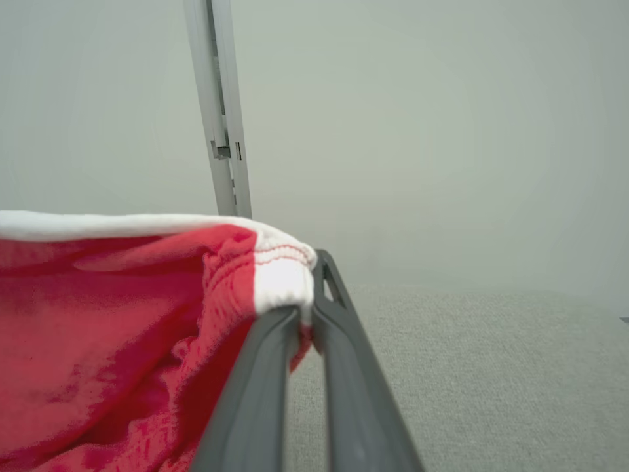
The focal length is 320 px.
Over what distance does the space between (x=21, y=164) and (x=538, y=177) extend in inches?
42.24

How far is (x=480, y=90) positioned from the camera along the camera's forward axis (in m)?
0.562

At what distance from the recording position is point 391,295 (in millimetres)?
404

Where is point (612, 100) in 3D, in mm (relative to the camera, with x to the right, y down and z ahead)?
(509, -231, 561)

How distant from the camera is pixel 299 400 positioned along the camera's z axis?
262 millimetres

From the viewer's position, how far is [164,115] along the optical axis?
61.2cm

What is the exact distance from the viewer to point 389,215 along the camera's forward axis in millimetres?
669

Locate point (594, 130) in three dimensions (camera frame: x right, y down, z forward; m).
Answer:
(0.493, -0.187, 0.583)

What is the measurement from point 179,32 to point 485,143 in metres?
0.583

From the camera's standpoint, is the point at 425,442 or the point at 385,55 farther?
the point at 385,55

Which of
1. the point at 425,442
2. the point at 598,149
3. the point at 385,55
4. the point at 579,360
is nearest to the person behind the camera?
the point at 425,442

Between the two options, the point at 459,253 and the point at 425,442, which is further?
the point at 459,253

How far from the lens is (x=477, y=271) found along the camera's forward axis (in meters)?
0.717

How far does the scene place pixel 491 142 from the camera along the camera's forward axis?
0.599 meters

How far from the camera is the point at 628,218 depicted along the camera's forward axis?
0.653 metres

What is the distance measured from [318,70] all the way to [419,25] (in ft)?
0.573

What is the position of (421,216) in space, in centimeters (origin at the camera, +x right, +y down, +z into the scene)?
(21.6, -4.0, 66.6)

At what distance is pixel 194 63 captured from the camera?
571mm

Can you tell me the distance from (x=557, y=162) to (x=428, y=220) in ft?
0.808

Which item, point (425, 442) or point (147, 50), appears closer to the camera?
point (425, 442)

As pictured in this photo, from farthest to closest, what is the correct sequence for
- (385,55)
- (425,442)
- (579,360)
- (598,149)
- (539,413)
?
1. (598,149)
2. (385,55)
3. (579,360)
4. (539,413)
5. (425,442)

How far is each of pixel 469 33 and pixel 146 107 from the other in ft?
1.926

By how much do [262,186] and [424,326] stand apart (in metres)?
0.427
